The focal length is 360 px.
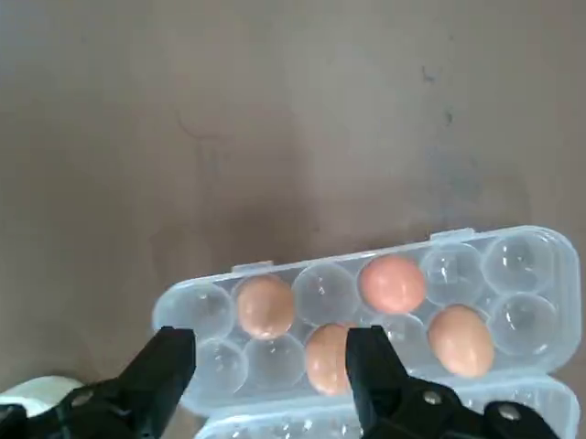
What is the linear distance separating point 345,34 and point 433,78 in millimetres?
73

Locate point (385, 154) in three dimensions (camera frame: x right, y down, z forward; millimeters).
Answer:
(69, -53, 273)

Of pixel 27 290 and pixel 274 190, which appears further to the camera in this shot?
pixel 27 290

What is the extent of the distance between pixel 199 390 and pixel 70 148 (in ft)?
0.724

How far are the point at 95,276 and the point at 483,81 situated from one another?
0.347 meters

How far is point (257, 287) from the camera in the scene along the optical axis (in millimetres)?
251

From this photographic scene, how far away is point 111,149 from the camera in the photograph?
0.919ft

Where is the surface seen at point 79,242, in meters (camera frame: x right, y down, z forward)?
(-0.181, 0.016, 0.294)

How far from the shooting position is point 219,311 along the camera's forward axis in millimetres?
281

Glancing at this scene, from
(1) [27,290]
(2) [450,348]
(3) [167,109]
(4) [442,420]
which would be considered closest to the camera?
(4) [442,420]

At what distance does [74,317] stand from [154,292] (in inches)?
3.04

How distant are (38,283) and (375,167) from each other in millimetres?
300

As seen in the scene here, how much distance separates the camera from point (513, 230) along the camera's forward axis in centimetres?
24.7

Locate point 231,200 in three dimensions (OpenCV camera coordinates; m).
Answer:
(-0.052, -0.018, 0.283)

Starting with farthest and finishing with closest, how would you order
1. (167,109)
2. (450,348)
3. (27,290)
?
(27,290) → (167,109) → (450,348)

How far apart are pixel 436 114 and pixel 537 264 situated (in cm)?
13.5

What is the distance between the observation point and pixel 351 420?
29.3 cm

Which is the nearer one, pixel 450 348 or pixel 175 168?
pixel 450 348

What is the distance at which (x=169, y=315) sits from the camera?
27.0 cm

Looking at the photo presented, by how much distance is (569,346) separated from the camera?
25.6cm

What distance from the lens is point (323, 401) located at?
281mm

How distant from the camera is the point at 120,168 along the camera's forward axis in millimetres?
282

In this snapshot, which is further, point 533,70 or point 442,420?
point 533,70
